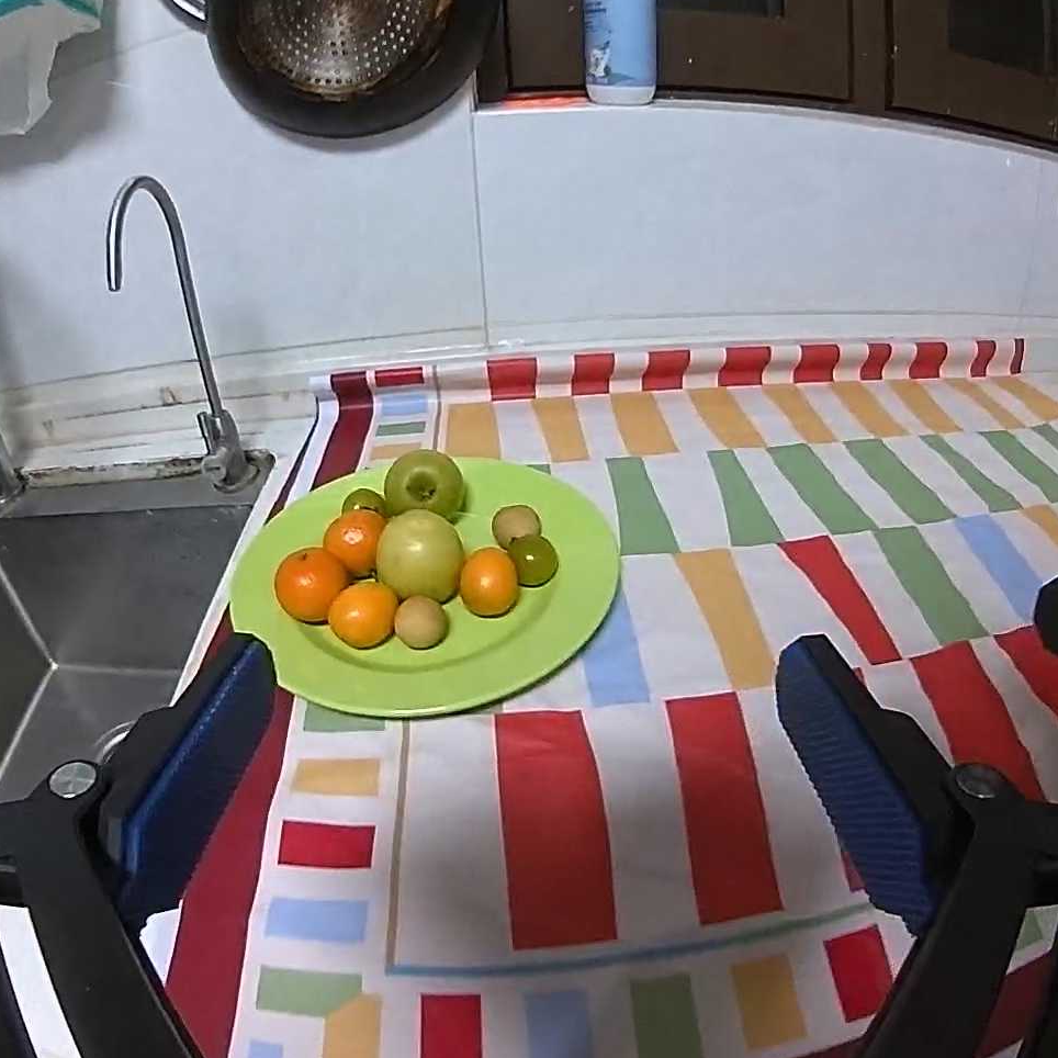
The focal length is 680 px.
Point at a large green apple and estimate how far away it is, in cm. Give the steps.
Location: (420, 480)
Opposite edges: (385, 479), (466, 487)
Apparent size = √((466 - 385)² + (487 - 479)²) = 81 px
Real size ≈ 5.0 cm
Distance = focal length × real size / apparent size = 680 × 5.0 / 81 = 42.0 cm
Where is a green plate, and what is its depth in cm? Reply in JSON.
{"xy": [487, 659], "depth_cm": 31.8}
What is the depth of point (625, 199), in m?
0.528
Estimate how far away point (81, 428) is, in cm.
57.5
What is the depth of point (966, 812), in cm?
6.0
